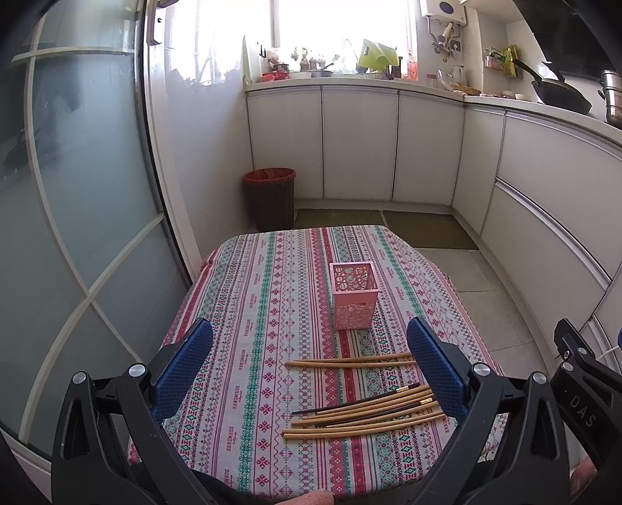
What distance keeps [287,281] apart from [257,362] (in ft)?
0.694

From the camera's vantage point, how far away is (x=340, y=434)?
0.841 feet

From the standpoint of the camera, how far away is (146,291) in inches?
15.50

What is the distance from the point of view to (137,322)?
1.164 feet

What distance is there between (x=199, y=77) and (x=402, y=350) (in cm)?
97.2

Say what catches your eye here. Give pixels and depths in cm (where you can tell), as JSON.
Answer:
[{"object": "red liner", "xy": [271, 175]}, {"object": "patterned tablecloth", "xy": [249, 311], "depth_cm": 46.0}, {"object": "glass door", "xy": [78, 194]}, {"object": "pink perforated holder", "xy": [354, 296], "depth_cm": 36.1}]

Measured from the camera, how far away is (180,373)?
75 millimetres

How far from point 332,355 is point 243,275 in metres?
0.294

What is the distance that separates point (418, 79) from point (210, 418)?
2049 millimetres

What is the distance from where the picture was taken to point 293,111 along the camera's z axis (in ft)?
3.564

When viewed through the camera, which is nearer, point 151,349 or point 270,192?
point 151,349

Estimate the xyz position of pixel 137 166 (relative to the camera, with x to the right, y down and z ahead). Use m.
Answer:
(-0.333, -0.168, 0.347)

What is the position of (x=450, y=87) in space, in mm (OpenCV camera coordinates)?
(907, -1082, 1077)

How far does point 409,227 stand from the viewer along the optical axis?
48.73 inches

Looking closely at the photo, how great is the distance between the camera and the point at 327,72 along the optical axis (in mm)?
1218

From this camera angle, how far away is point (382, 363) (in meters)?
0.347

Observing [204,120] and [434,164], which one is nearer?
[204,120]

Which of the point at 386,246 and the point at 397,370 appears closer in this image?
the point at 397,370
